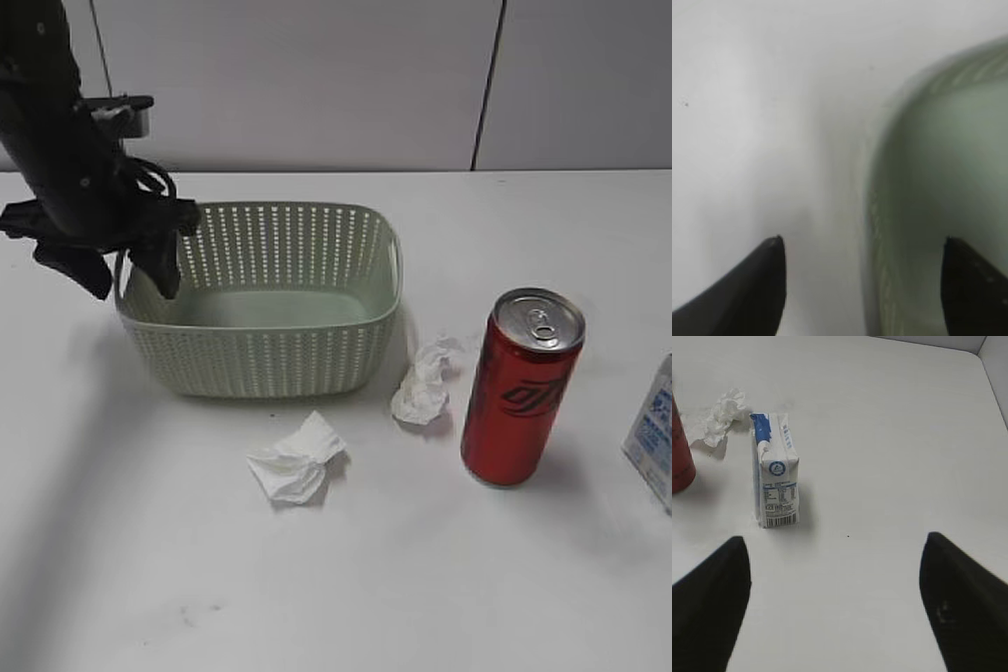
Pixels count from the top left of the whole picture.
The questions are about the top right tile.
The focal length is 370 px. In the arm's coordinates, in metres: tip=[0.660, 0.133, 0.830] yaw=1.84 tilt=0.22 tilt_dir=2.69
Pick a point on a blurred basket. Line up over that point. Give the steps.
Blurred basket: pixel (990, 163)
Going straight down, the gripper lands at: (847, 220)
Offset right in the image ≈ 0.061 m
Offset up in the image ≈ 0.025 m
Image right, in the arm's axes = (cos(yaw), sin(yaw)) = (cos(1.84), sin(1.84)) = (-0.266, 0.964)
Image up, in the arm's axes = (-sin(yaw), cos(yaw)) = (-0.964, -0.266)
Move = offset right · image right + offset up · image up = 0.061 · (-0.266, 0.964) + 0.025 · (-0.964, -0.266) = (-0.040, 0.052) m
Target = tip + move = (0.660, 0.133) + (-0.040, 0.052) = (0.620, 0.185) m
Distance to move = √((-0.040)² + 0.052²) = 0.066 m
Lined up before the move (within 0.02 m)? 0.066 ≥ 0.02, so no
